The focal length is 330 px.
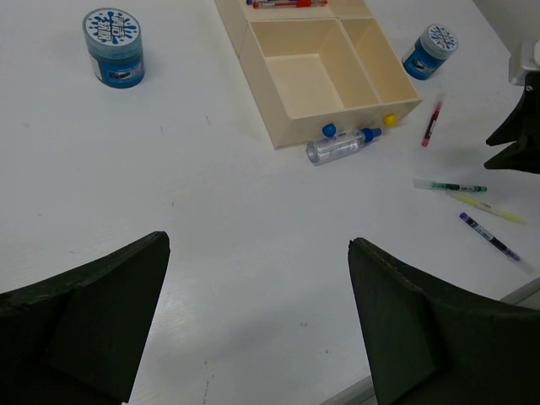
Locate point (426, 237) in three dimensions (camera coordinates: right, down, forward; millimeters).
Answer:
(231, 47, 487)

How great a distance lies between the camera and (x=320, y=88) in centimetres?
53.5

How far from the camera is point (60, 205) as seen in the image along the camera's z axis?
14.34 inches

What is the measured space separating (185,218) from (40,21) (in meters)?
0.340

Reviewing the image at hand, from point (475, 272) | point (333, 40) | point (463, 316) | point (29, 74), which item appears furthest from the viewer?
point (333, 40)

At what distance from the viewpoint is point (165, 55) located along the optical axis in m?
0.479

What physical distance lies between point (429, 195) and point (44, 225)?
522mm

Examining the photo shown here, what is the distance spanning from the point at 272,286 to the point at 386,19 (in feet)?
1.935

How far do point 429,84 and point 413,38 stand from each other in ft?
0.387

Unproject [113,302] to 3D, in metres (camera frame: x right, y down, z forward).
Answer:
(-0.047, 0.029, 0.100)

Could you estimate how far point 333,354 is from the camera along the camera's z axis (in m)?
0.386

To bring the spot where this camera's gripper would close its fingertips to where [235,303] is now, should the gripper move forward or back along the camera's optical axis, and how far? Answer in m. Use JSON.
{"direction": "forward", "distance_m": 0.227}

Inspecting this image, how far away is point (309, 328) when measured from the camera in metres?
0.390

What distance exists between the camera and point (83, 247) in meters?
0.355

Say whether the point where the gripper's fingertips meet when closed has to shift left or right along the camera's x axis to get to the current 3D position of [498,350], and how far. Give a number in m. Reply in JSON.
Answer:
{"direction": "right", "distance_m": 0.042}

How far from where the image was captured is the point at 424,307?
7.5 cm

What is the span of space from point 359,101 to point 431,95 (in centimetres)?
20.6

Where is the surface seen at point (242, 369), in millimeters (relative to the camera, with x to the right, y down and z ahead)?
(-29, 176, 353)

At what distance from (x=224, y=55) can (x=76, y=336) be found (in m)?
0.503

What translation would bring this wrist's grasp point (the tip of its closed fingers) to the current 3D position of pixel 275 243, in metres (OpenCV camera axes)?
(0.013, 0.031, 0.268)

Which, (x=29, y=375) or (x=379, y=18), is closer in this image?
(x=29, y=375)

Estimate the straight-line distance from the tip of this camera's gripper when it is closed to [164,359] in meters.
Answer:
0.256

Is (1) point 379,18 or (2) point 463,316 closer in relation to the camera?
(2) point 463,316

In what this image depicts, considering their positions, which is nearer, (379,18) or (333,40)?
(333,40)

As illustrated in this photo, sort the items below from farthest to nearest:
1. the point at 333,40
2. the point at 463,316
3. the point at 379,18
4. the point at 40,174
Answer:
1. the point at 379,18
2. the point at 333,40
3. the point at 40,174
4. the point at 463,316

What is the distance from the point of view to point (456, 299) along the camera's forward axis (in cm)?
7.6

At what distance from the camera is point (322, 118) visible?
0.432 meters
